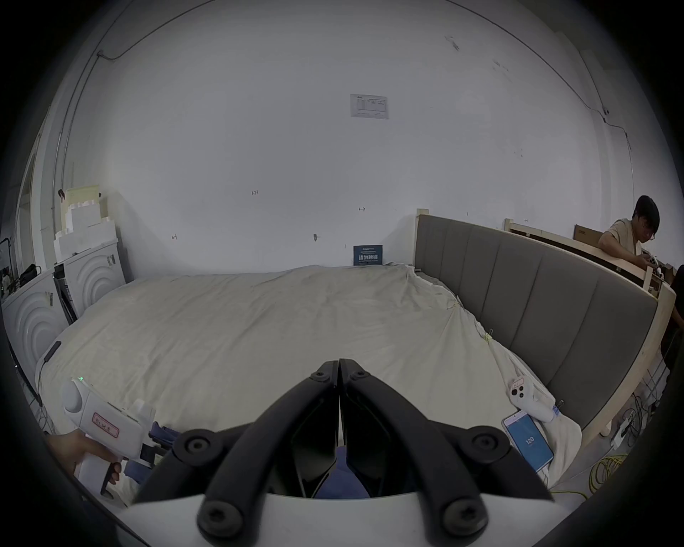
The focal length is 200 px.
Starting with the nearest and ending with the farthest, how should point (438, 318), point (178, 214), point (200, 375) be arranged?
1. point (200, 375)
2. point (438, 318)
3. point (178, 214)

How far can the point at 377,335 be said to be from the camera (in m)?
0.552

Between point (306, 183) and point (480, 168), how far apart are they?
118.7 centimetres

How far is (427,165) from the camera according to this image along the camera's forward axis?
1.054m

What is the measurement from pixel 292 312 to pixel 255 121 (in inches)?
42.63

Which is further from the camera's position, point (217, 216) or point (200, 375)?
point (217, 216)

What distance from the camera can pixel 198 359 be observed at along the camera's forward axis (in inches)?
17.03

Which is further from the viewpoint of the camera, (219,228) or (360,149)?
(219,228)

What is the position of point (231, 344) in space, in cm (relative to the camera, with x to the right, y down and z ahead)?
(-32.4, 20.4, 50.8)

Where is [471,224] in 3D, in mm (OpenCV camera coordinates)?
(460, -176, 614)

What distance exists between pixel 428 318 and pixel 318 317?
13.98 inches

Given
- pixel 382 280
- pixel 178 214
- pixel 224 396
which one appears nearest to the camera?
pixel 224 396

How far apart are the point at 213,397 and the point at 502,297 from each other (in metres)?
0.778

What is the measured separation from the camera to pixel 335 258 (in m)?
1.203

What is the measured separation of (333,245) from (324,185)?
0.352 m

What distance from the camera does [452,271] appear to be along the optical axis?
0.726m

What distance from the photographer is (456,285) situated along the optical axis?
0.699 meters

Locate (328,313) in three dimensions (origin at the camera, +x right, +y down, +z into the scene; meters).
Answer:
(-0.047, 0.135, 0.670)

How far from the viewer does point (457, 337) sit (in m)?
0.488

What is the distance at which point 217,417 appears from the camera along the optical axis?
0.965ft

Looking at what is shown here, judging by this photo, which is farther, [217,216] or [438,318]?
[217,216]

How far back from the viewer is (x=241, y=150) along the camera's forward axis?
3.055 ft

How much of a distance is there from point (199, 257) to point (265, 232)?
508 millimetres
